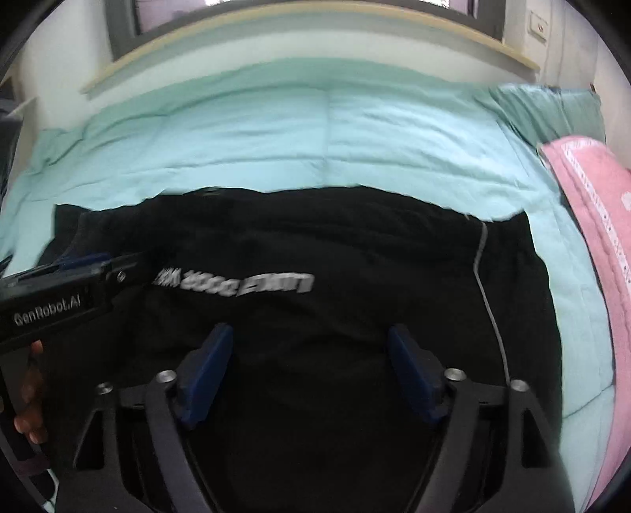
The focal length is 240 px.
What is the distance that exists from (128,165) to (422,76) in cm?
64.3

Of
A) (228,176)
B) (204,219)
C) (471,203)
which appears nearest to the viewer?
(204,219)

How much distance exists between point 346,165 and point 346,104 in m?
0.183

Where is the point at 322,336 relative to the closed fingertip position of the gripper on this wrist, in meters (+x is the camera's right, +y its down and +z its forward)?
(0.003, 0.006, 0.004)

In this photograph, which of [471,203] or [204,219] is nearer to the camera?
[204,219]

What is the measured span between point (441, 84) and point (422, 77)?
0.047 metres

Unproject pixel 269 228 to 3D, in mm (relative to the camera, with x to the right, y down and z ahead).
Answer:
(-33, -23, 169)

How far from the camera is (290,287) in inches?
5.80

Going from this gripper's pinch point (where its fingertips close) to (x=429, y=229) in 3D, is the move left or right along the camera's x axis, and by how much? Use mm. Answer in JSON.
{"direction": "right", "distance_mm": 80}

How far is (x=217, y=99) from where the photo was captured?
1.337 feet

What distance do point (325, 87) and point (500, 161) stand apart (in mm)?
352

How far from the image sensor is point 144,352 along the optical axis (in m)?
0.141

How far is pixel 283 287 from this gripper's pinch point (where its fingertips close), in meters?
0.035

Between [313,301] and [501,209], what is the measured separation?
0.887 ft

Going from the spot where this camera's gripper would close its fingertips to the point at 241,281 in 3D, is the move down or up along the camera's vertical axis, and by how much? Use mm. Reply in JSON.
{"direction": "up", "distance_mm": 24}

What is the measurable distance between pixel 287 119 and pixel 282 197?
27.1 centimetres

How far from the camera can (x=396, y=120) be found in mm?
334

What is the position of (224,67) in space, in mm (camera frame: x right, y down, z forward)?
(-221, -476, 417)

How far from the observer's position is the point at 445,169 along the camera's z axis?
272mm

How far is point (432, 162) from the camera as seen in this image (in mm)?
279

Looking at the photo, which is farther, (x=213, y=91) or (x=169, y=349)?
(x=213, y=91)

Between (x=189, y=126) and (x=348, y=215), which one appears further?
(x=189, y=126)

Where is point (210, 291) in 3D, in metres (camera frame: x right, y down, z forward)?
(-0.072, 0.021, 0.155)

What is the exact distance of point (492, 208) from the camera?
0.770 ft

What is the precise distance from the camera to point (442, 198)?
24.4 cm

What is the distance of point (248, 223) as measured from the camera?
17.1 cm

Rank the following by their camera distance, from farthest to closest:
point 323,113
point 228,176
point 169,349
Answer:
point 323,113 > point 228,176 > point 169,349
